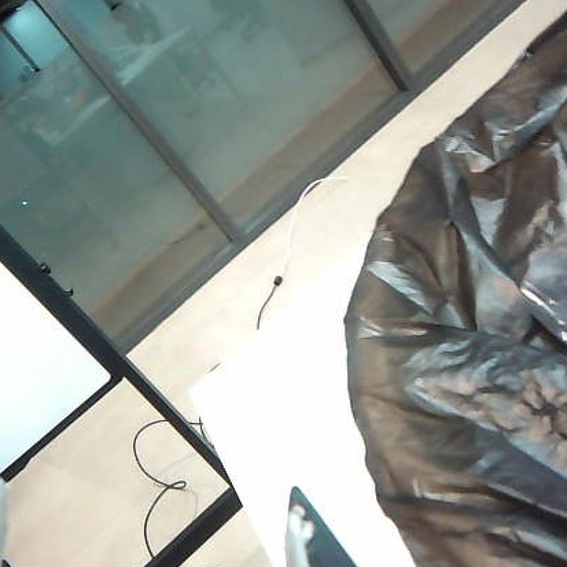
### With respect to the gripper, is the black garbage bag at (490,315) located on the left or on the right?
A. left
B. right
B

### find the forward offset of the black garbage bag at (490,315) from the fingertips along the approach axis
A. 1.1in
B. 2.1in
B

